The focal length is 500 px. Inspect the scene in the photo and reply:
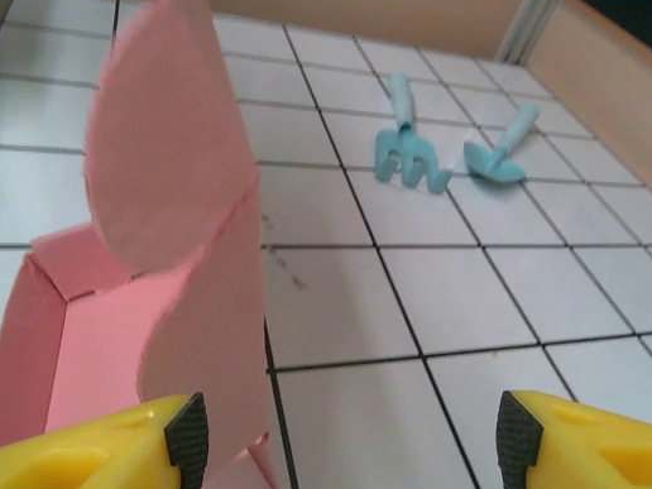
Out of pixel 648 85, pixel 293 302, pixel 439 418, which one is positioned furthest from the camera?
pixel 648 85

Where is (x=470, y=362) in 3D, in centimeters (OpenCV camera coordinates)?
(9.7, 7.9, 33.1)

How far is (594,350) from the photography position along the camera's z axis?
369mm

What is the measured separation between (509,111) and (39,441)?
2.198 ft

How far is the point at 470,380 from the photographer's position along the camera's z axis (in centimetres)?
32.0

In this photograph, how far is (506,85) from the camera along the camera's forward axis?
70.9 cm

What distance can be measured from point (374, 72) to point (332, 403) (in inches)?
18.15

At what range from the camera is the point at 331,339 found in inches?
12.47

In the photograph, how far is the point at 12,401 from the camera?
0.218 meters

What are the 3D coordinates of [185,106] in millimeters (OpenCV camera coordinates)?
(-22, -22, 79)

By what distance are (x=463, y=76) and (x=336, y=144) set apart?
312mm

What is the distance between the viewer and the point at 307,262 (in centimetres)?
36.0

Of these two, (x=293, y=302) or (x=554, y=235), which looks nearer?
(x=293, y=302)

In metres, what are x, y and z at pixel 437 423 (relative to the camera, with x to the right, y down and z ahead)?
(0.066, 0.106, 0.293)

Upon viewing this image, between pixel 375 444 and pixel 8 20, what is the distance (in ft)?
1.699

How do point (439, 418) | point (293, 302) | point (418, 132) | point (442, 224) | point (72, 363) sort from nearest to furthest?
point (72, 363)
point (439, 418)
point (293, 302)
point (442, 224)
point (418, 132)

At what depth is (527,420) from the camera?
0.080 meters

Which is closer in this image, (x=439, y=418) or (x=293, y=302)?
(x=439, y=418)

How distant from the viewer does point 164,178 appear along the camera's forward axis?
82 millimetres

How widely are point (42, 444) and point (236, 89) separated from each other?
1.560 ft

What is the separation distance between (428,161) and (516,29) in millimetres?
476

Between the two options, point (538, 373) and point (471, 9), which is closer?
point (538, 373)

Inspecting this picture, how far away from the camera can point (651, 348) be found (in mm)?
385
